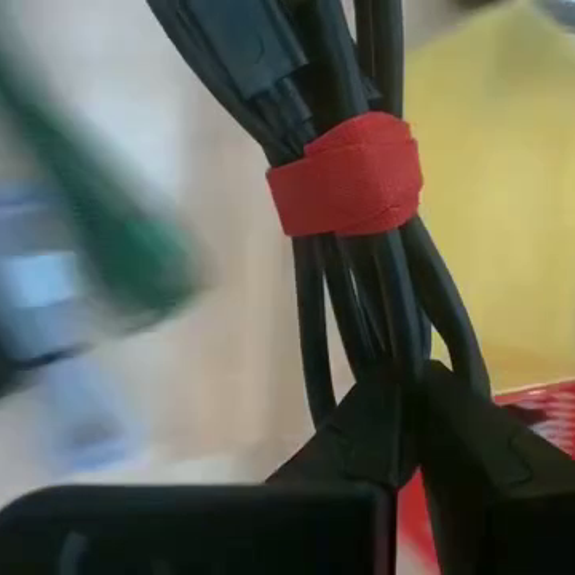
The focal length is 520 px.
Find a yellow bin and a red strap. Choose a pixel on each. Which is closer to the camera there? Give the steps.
Yellow bin: pixel (555, 149), depth ≈ 38.8 cm
Red strap: pixel (345, 190), depth ≈ 8.8 cm
Compare the depths: 8.8 < 38.8
Answer: red strap
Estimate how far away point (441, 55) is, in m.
0.27
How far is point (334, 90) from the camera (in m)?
0.08
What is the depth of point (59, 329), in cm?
17.2
